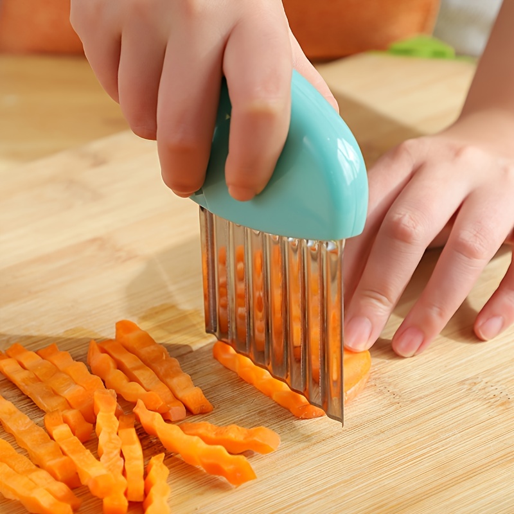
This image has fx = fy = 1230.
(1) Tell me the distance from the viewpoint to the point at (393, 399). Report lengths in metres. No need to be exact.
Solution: Its depth is about 0.38m.
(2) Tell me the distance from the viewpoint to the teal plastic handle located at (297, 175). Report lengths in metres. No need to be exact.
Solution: Its depth is about 0.33m.
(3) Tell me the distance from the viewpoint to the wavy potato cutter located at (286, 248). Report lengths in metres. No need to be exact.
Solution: Its depth is about 0.36m.
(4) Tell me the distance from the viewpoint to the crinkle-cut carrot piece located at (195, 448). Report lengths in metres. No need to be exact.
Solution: Its depth is about 0.35m.
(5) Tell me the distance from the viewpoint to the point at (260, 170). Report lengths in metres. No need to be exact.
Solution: Its depth is about 0.32m.
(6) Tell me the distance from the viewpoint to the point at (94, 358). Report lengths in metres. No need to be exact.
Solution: Its depth is about 0.39m.
